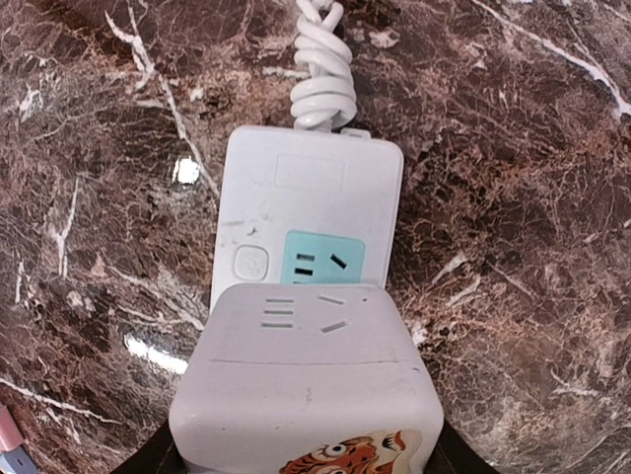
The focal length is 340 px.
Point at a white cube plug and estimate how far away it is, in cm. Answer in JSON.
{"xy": [306, 380], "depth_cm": 6.2}
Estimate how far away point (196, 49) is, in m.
0.17
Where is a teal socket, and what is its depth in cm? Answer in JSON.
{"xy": [325, 259], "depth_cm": 14.4}
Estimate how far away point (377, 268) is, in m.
0.14
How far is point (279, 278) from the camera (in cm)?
14.7
